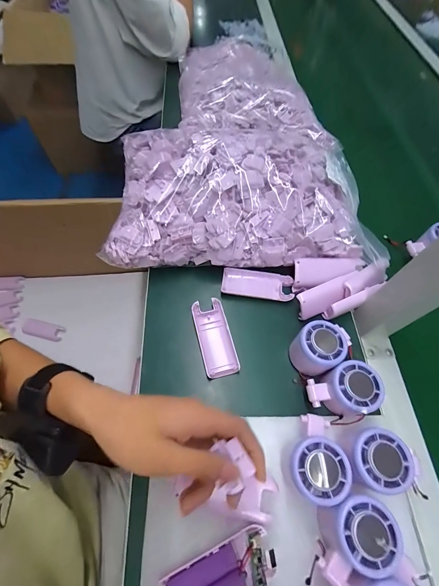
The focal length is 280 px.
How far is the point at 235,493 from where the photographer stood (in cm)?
22.5

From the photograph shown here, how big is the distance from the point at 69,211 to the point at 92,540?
0.59 m

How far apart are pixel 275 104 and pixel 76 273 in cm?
67.1

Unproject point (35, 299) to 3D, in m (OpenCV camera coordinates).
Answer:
(-0.518, 0.019, 0.778)

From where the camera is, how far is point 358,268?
15.47 inches

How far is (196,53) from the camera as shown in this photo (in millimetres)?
668

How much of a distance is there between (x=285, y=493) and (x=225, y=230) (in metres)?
0.32

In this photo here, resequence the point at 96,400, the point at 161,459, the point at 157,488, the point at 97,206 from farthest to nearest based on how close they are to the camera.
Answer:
the point at 97,206 > the point at 157,488 > the point at 96,400 > the point at 161,459

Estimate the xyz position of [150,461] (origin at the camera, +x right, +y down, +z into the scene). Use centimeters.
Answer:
(-5.3, 12.9, 21.2)

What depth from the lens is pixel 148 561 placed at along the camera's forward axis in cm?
27.3

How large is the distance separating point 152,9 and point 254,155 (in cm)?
54.0

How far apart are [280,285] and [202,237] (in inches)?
5.35

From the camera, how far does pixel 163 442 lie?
21.6cm

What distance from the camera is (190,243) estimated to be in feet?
1.30

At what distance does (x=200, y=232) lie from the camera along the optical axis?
38.4 centimetres

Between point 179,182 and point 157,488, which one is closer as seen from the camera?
point 157,488

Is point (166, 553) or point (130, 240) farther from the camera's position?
point (130, 240)

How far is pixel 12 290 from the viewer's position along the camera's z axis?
78.0 cm

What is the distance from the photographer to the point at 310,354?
0.32m

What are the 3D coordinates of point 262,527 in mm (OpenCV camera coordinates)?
(42, 228, 270)

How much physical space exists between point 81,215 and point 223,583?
67.4cm

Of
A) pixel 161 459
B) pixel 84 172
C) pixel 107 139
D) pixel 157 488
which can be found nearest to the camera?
pixel 161 459

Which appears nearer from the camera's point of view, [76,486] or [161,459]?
[161,459]
